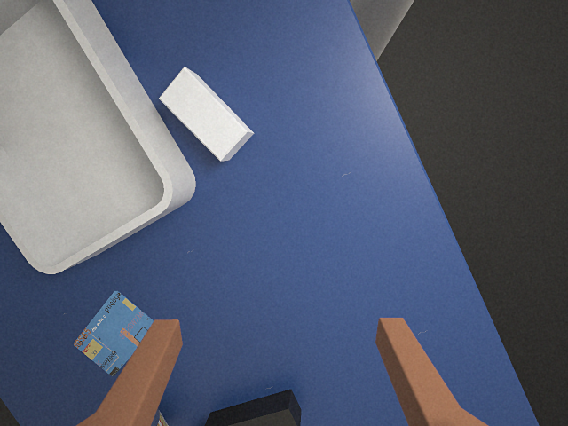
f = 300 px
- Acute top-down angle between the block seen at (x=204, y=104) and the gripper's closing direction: 45 degrees
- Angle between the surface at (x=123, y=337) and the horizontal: 0 degrees
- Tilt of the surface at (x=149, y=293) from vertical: 90 degrees
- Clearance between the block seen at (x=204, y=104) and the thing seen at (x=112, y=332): 17.3 cm
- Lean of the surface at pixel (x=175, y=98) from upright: 90 degrees
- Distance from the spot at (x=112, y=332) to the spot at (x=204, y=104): 24.6 cm
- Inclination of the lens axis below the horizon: 76 degrees
